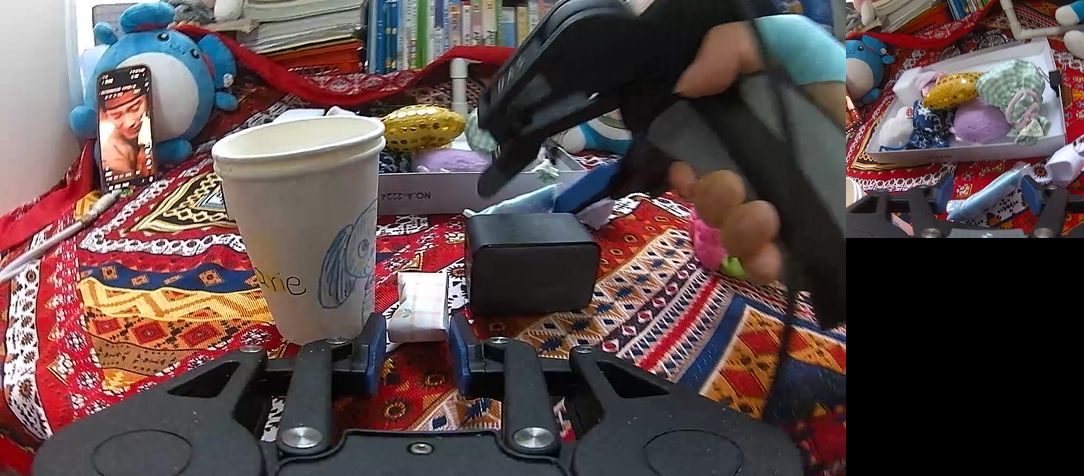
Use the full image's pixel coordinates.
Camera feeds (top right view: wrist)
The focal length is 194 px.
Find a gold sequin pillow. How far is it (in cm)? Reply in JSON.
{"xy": [951, 90], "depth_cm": 22.8}
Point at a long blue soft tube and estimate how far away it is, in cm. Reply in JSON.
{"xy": [987, 194], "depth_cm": 15.9}
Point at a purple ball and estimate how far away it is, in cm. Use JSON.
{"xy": [979, 124], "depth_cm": 21.8}
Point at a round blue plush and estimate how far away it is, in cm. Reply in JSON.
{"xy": [850, 61], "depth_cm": 39.3}
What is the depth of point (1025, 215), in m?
0.17
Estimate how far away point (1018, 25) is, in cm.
38.4
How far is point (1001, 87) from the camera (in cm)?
19.9
